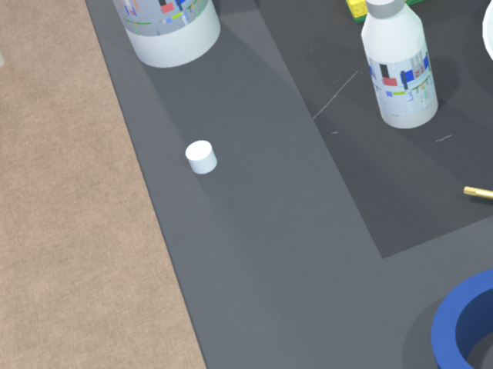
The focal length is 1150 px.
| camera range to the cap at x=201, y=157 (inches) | 38.7 |
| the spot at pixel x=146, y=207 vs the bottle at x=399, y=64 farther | spot at pixel x=146, y=207 |
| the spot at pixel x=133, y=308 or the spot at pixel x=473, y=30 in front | spot at pixel x=473, y=30 |
